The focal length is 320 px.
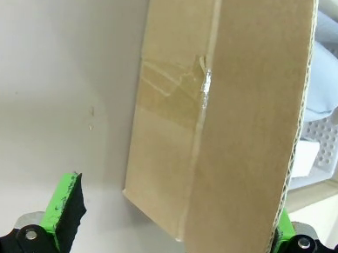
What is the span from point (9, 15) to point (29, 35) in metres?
0.025

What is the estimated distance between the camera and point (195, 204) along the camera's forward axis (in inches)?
8.58

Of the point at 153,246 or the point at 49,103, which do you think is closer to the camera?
the point at 49,103

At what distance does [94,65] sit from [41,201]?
140 millimetres

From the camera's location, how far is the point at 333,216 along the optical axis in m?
0.446

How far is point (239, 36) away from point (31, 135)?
194 mm

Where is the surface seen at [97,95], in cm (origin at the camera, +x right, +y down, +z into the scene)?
(-6.7, -2.9, 29.2)

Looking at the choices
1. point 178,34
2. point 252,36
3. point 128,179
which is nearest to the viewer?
point 252,36

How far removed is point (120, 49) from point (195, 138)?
0.405 ft

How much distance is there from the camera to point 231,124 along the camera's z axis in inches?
7.07

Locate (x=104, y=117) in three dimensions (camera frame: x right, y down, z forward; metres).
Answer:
(-0.062, -0.009, 0.300)

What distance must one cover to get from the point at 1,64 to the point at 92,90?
0.089 metres

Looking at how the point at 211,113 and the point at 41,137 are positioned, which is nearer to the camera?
the point at 211,113

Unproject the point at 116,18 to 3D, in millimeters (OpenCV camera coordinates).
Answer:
(-49, -102, 285)

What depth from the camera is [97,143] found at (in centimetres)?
30.2

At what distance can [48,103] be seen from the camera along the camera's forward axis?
10.46 inches

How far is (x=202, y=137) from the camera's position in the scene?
0.221m

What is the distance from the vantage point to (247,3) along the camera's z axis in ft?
0.555

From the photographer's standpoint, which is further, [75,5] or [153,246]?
[153,246]

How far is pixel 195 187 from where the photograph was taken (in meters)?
0.224

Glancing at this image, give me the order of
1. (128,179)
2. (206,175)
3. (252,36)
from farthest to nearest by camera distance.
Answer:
1. (128,179)
2. (206,175)
3. (252,36)

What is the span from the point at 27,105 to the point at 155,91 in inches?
4.51

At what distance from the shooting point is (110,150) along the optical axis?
31.3 centimetres
